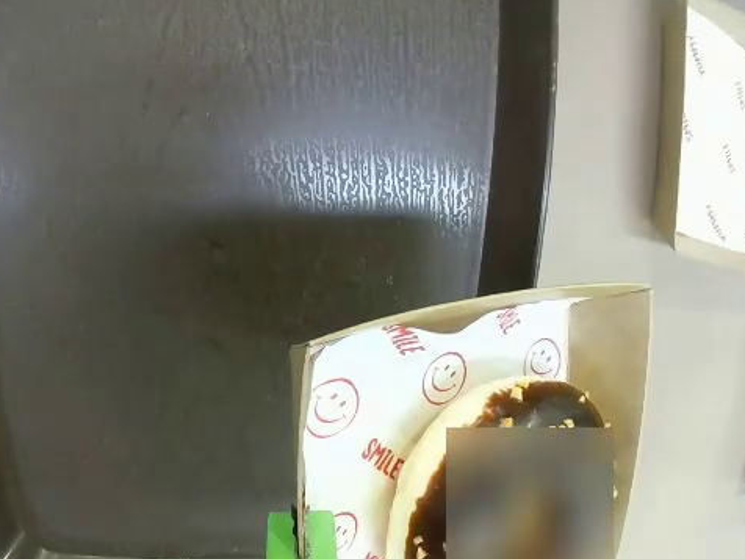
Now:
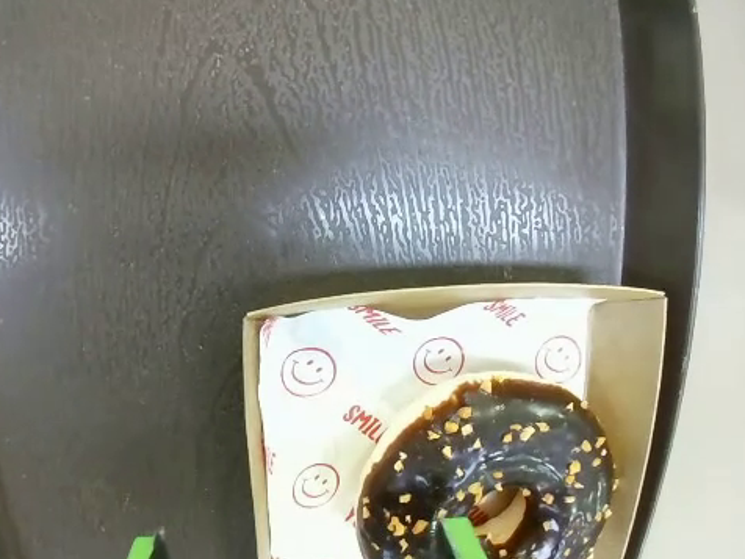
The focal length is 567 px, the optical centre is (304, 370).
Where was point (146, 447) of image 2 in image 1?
[123, 399]
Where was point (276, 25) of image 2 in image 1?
[230, 96]
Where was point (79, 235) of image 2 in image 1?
[78, 244]
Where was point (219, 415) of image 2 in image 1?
[178, 377]
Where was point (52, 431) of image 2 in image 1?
[51, 388]
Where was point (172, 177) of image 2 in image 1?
[150, 206]
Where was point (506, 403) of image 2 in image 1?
moved
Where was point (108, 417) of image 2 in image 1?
[95, 377]
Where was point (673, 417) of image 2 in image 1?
hidden
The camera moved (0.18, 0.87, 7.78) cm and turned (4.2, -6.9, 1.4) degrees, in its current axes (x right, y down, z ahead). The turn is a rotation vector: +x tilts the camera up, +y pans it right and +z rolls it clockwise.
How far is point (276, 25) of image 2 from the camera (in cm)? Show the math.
Same point in image 1: (230, 96)
Lens distortion: too large to triangulate
Depth by eye ≈ 15.9 cm
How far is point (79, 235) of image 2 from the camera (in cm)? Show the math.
Same point in image 1: (78, 244)
Lens distortion: too large to triangulate
Depth by eye ≈ 18.0 cm
